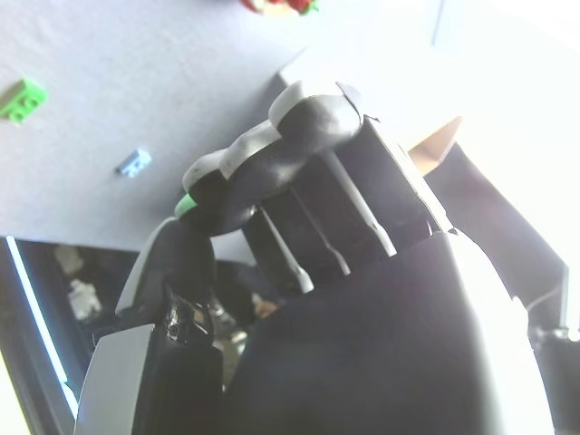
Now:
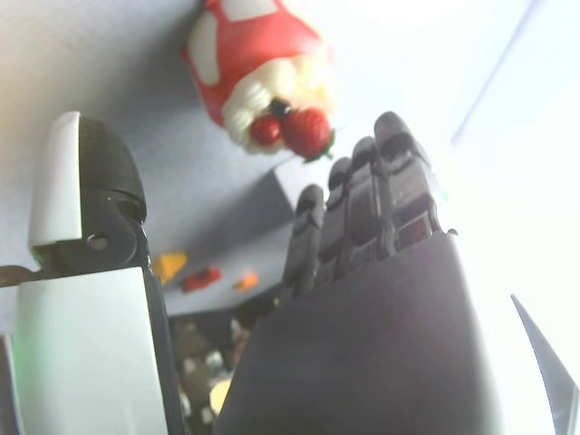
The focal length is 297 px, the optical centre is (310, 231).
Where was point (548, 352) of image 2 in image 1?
[540, 245]
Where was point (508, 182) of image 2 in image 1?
[480, 86]
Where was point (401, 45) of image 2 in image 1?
out of view
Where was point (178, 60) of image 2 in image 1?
out of view
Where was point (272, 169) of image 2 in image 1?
[277, 73]
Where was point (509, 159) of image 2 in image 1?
[476, 63]
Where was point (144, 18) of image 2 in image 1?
out of view
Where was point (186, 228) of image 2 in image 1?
[214, 136]
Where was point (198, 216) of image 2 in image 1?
[223, 121]
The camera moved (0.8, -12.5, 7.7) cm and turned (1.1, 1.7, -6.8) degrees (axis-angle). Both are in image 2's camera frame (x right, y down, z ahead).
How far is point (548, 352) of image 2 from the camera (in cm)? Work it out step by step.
Same point in image 1: (540, 245)
Lens distortion: small
Corrected for the turn = (540, 245) rotated by (-1.1, -1.7, 6.8) degrees = (523, 276)
Parallax in y = 276 - 352 = -76 px
Pixels from centre = 276 - 231 = 45 px
Depth = (focal length * move down - pixels from centre * move ahead) / parallax = (297 * (-12.5) - 45 * 7.7) / (-76) = (-3712.5 - 346.5) / (-76) = -4059 / (-76) = 53.4 cm
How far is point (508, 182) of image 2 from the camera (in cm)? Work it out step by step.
Same point in image 1: (480, 86)
Lens distortion: small
Corrected for the turn = (480, 86) rotated by (-1.1, -1.7, 6.8) degrees = (482, 115)
Parallax in y = 115 - 182 = -67 px
Pixels from centre = 115 - 231 = -116 px
Depth = (focal length * move down - pixels from centre * move ahead) / parallax = (297 * (-12.5) - (-116) * 7.7) / (-67) = (-3712.5 - (-893.2)) / (-67) = -2819.3 / (-67) = 42.1 cm
